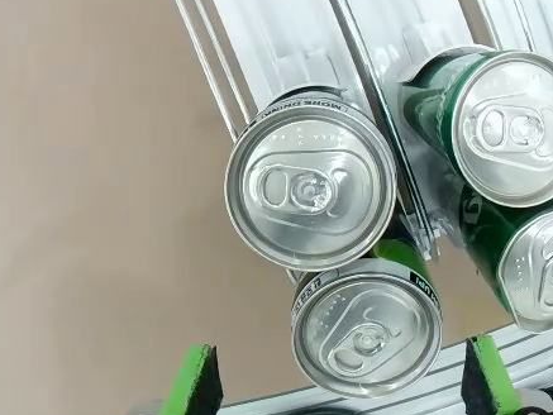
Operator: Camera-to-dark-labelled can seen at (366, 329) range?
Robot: roughly 154 mm
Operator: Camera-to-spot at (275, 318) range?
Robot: roughly 325 mm
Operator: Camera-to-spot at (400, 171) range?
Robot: roughly 273 mm
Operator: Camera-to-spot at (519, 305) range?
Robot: roughly 150 mm
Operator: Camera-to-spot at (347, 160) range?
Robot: roughly 137 mm
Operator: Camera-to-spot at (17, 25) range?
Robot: roughly 282 mm
